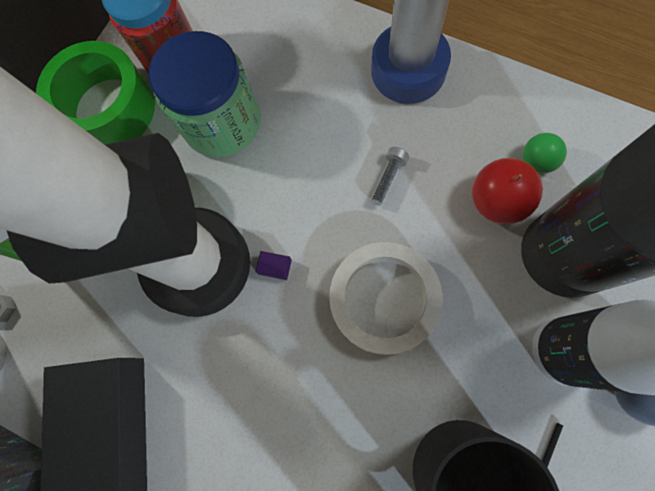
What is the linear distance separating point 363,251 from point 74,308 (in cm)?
29.6

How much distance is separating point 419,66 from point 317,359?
307 millimetres

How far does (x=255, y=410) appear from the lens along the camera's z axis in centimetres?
44.0

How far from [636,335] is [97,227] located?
1.072ft

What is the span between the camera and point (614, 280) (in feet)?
1.179

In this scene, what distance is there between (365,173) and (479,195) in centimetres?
11.9

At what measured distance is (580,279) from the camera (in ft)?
1.265

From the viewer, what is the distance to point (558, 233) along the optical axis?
1.236 feet

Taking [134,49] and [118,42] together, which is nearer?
[134,49]

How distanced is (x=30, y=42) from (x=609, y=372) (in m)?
0.755

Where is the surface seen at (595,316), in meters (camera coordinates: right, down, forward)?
(0.194, 0.051, 0.340)

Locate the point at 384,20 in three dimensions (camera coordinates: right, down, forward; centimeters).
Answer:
(6.5, -25.6, 53.6)

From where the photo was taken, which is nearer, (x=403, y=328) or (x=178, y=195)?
(x=178, y=195)

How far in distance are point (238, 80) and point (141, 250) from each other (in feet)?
0.708

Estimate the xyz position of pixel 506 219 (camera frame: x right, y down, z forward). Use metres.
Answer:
(0.166, -0.024, 0.434)

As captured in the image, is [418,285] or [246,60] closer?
[418,285]

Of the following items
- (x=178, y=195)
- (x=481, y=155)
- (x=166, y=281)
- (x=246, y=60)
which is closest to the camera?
(x=178, y=195)

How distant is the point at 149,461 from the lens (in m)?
0.435

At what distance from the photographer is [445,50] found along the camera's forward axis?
18.98 inches

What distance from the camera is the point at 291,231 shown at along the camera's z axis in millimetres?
481

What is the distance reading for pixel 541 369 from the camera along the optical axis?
0.429m

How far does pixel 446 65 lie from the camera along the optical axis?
1.573ft

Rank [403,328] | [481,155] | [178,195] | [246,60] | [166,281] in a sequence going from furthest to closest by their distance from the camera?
[246,60]
[481,155]
[403,328]
[166,281]
[178,195]
